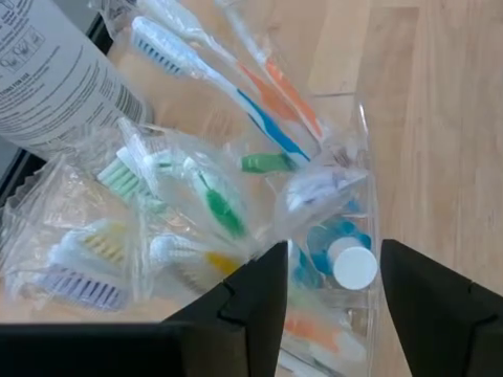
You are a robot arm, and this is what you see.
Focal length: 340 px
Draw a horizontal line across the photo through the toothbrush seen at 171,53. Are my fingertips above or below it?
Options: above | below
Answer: below
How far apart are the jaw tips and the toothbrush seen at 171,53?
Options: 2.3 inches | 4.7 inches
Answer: 4.7 inches
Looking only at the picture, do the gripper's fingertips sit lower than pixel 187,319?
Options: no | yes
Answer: no
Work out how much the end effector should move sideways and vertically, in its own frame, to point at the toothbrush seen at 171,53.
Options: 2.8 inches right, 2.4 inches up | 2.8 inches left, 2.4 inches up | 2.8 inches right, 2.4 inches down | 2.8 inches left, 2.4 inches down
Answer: 2.8 inches left, 2.4 inches up
